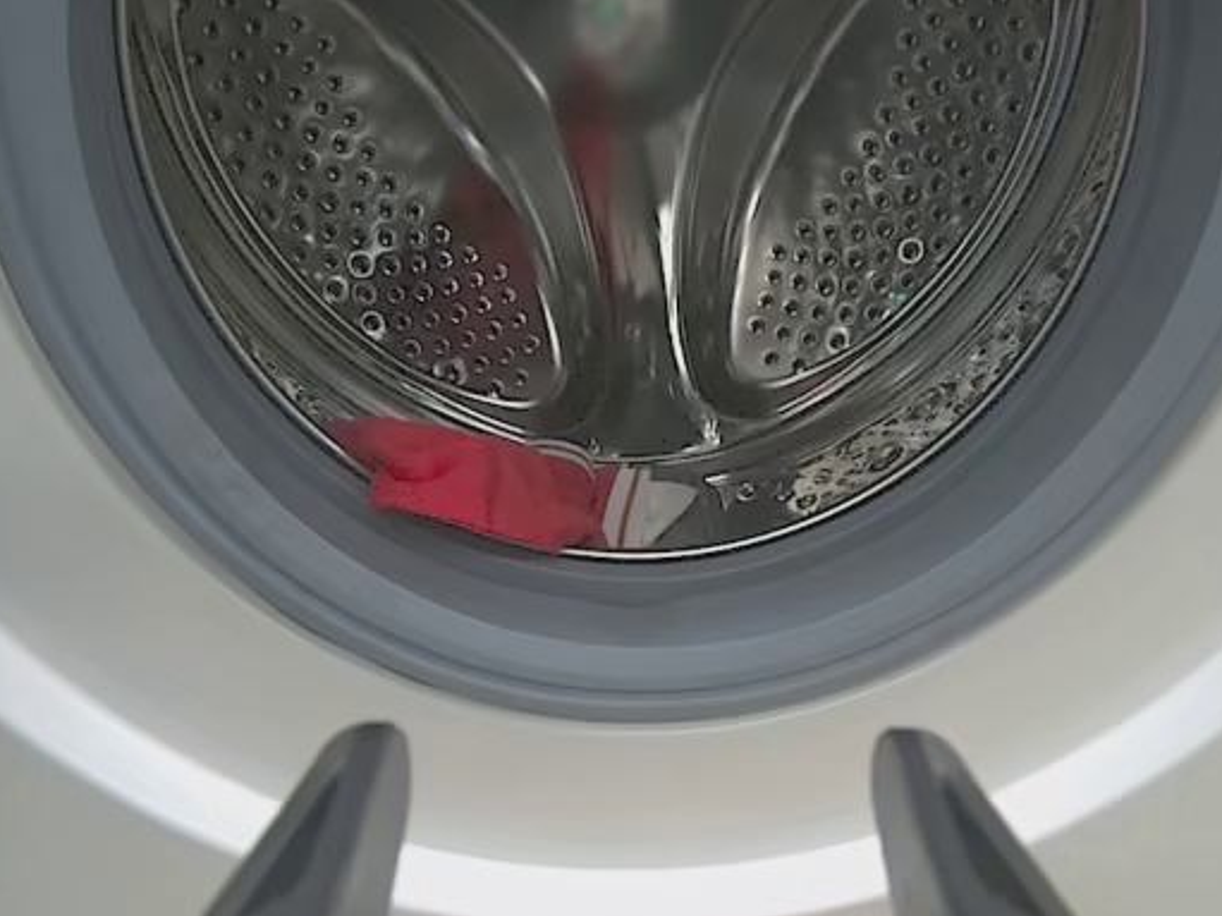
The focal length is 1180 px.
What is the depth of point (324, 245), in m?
0.612
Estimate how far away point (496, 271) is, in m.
0.638
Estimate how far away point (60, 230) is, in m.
0.269
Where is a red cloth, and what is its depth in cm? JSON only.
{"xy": [486, 486], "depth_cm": 37.4}
